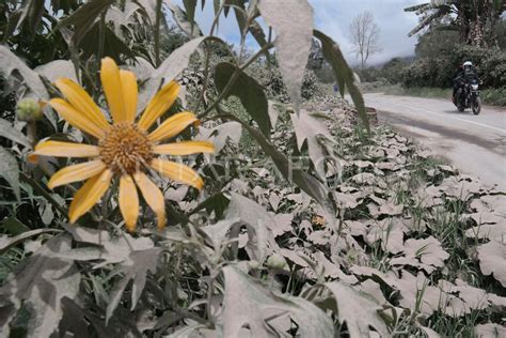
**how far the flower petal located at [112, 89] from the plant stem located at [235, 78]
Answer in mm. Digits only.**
101

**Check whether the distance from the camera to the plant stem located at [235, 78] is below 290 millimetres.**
No

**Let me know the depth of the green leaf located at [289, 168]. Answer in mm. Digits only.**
569

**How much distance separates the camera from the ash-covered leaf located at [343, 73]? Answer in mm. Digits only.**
552

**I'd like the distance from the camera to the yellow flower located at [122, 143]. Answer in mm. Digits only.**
524

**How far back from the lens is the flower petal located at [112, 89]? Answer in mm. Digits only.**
520

